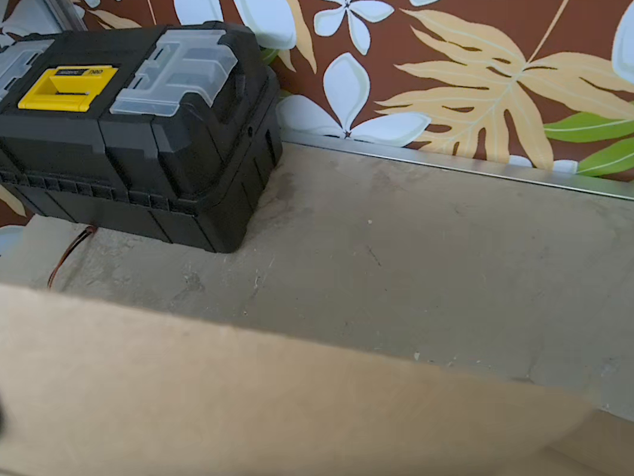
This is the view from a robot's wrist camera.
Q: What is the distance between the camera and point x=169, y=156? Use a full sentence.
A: The depth of point x=169, y=156 is 378 millimeters.
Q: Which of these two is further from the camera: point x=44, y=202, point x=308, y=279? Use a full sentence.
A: Checking point x=44, y=202 against point x=308, y=279, the farther from the camera turns out to be point x=44, y=202.
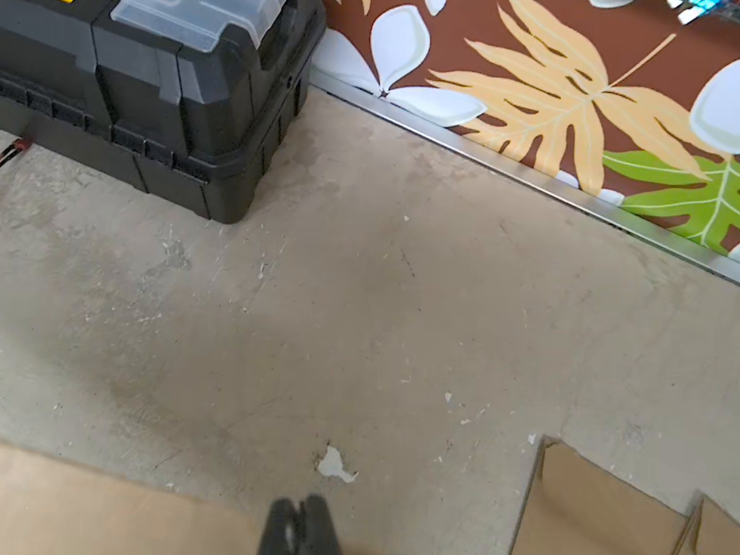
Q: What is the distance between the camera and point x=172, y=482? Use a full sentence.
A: The depth of point x=172, y=482 is 387 millimeters.
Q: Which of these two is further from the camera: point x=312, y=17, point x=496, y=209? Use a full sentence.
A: Checking point x=312, y=17 against point x=496, y=209, the farther from the camera turns out to be point x=496, y=209.
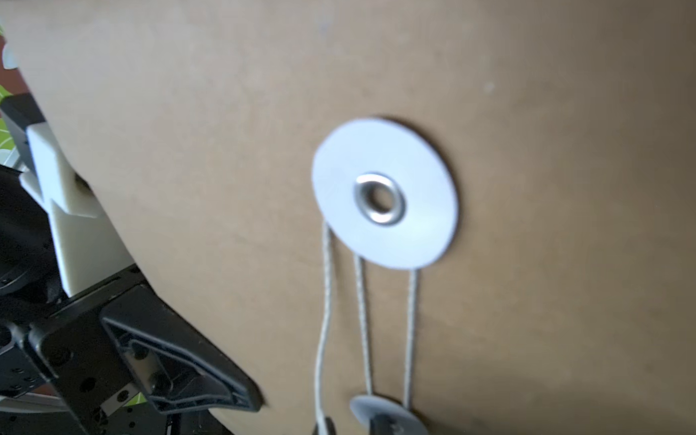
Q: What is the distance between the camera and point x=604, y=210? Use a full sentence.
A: The depth of point x=604, y=210 is 39 millimeters.
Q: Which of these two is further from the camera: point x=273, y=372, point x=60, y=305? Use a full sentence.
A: Checking point x=273, y=372 against point x=60, y=305, the farther from the camera turns out to be point x=60, y=305.
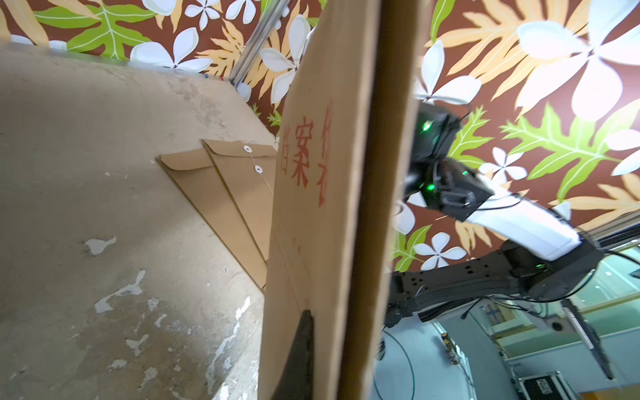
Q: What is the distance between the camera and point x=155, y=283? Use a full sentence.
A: The depth of point x=155, y=283 is 308 millimeters.
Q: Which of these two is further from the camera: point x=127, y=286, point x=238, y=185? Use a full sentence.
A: Checking point x=127, y=286 against point x=238, y=185, the farther from the camera turns out to be point x=238, y=185.
